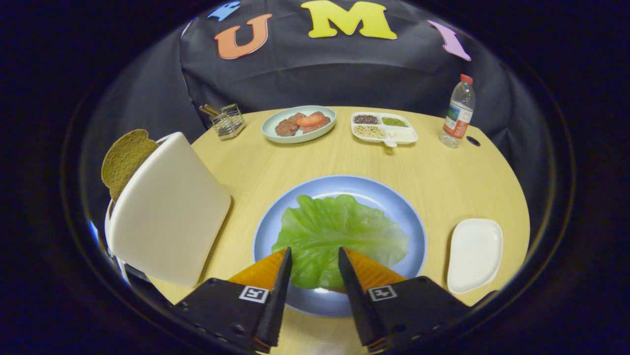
Give a pixel on a blue plate, and its distance along the optical axis in meters. x=411, y=222, 0.165 m
Where in the image do you see a green lettuce leaf, and how far from the camera (in meters)? x=334, y=231, 0.166 m
How far away from the viewer does point x=380, y=159 sit? Use meters. approximately 0.286 m
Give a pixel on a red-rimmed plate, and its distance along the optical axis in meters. not in frame
